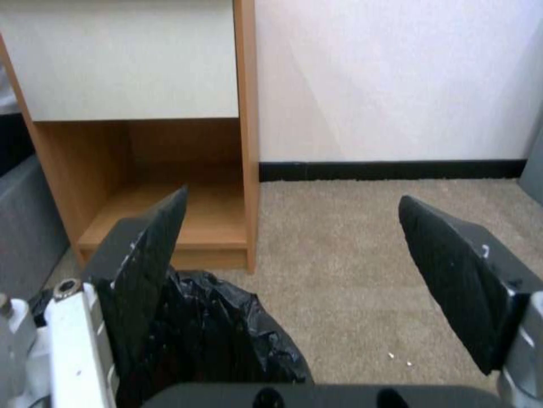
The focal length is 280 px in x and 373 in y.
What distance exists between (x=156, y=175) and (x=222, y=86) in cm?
43.2

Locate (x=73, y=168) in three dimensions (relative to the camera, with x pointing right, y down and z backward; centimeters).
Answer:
(-42.4, -5.6, -58.4)

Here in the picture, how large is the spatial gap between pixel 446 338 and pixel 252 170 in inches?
17.54

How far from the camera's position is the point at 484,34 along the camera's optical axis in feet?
2.334

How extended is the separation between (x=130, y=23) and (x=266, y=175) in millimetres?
537

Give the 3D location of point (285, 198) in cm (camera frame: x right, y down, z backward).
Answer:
(4.3, -1.2, -83.5)

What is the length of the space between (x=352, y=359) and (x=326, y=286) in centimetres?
13.8

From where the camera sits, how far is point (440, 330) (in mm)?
525

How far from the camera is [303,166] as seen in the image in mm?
881

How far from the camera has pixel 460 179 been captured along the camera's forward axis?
0.893 m

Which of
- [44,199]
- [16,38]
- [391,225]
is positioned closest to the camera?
[16,38]

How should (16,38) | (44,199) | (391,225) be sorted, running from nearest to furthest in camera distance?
1. (16,38)
2. (44,199)
3. (391,225)

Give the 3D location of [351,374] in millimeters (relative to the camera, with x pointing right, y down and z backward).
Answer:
(138, 220, -471)

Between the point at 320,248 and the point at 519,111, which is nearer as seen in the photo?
the point at 320,248

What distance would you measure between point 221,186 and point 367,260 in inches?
15.85

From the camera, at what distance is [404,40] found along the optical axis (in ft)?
2.373

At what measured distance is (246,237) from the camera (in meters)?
0.604

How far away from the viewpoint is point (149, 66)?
1.447ft

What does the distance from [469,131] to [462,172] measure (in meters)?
0.105

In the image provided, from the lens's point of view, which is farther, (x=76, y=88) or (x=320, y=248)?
(x=320, y=248)

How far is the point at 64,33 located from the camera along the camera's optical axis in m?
0.415

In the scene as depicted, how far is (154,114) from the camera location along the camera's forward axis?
479mm

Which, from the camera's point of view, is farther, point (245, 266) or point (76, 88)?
point (245, 266)
